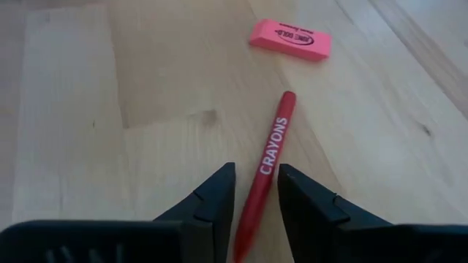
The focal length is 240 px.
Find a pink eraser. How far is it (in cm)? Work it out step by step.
Position in the image: (289, 39)
Edge pixels: (252, 31), (329, 50)
Apparent span = sqrt((329 - 252)^2 + (50 - 31)^2) = 79 px
Actual span: about 4.8 cm
Distance from the camera = focal length * actual span / apparent span = 240 * 4.8 / 79 = 14.6 cm
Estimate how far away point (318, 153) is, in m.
0.119
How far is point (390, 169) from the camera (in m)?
0.119
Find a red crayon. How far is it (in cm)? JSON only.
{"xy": [264, 172], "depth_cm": 10.5}
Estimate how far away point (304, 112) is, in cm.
12.8
